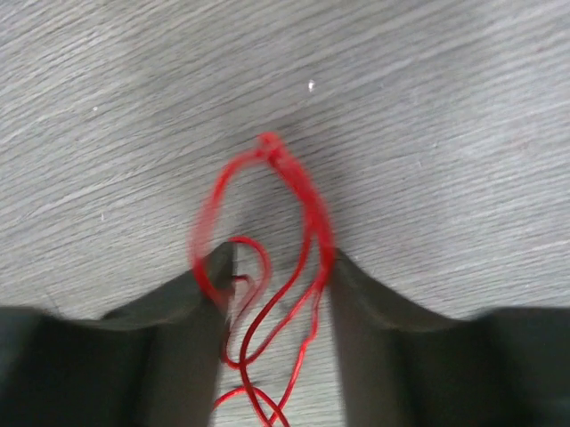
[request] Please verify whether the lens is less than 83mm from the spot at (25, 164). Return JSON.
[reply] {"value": false}
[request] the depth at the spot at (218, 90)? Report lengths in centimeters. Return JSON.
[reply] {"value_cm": 13.7}
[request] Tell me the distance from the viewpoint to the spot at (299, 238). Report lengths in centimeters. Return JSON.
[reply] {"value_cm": 15.1}
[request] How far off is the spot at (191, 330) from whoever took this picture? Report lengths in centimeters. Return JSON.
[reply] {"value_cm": 8.5}
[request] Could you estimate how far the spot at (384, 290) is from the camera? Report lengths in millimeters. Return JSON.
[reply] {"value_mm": 96}
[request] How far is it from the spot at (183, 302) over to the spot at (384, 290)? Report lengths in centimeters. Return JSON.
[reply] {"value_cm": 5.4}
